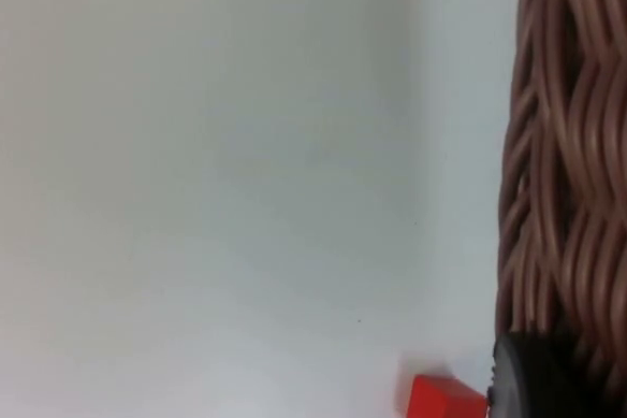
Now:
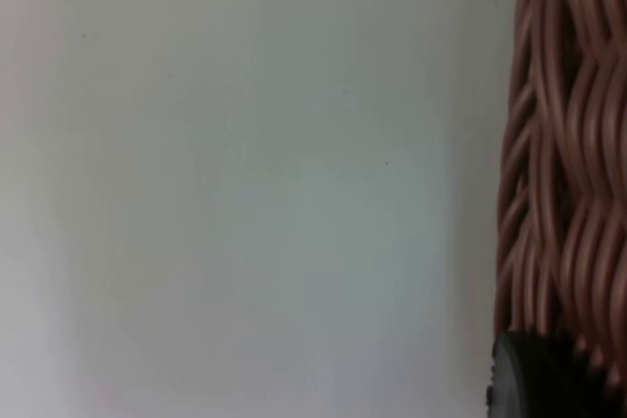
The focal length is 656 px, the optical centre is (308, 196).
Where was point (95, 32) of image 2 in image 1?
out of view
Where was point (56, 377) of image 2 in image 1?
out of view
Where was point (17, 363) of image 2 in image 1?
out of view
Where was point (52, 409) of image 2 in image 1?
out of view
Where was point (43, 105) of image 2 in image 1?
out of view
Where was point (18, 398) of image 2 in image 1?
out of view
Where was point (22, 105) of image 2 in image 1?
out of view
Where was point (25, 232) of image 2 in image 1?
out of view
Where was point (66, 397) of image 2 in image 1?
out of view
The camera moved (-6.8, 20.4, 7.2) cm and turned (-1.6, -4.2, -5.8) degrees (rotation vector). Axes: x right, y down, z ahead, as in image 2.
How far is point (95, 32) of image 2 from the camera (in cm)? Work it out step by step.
Match in image 1: out of view, so can't triangulate
Estimated depth ≈ 22.0 cm
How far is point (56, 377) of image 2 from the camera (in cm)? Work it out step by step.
Match in image 1: out of view, so can't triangulate
Estimated depth ≈ 23.5 cm
